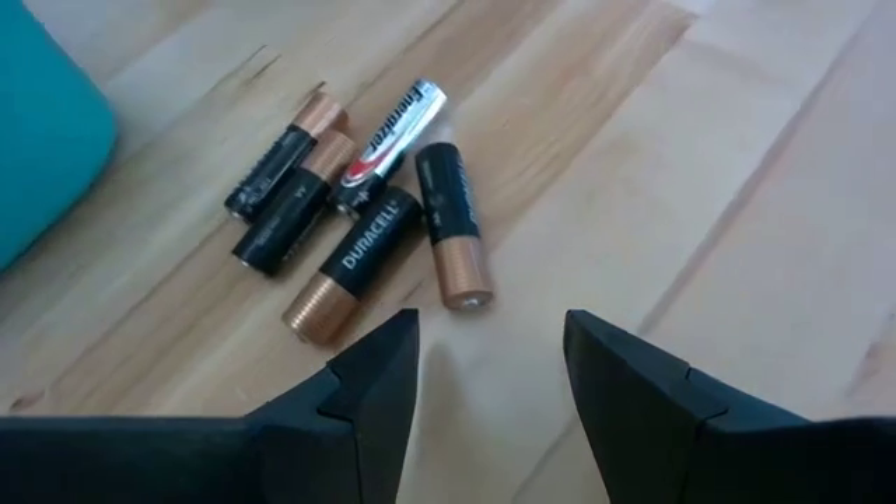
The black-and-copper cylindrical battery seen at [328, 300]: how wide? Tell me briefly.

Probably around 13 millimetres.

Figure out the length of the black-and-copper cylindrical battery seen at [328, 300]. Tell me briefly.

48 millimetres end to end.

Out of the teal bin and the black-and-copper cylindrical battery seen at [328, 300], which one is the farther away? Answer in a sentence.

I think the teal bin.

